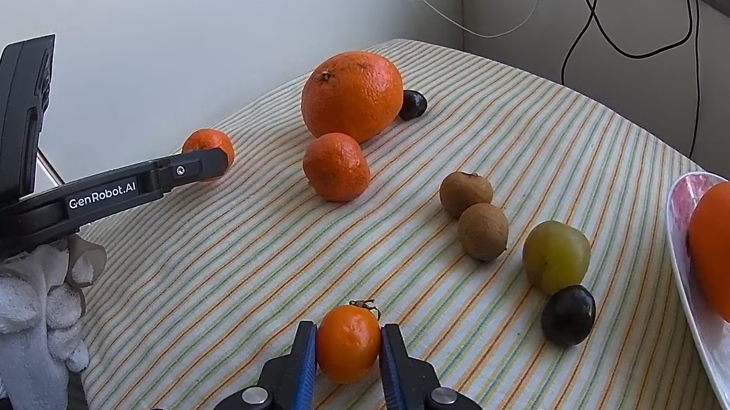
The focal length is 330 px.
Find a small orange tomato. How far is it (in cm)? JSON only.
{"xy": [348, 342], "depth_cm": 10.8}
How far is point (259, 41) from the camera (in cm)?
27.6
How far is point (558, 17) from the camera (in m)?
0.305
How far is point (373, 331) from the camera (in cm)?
11.3
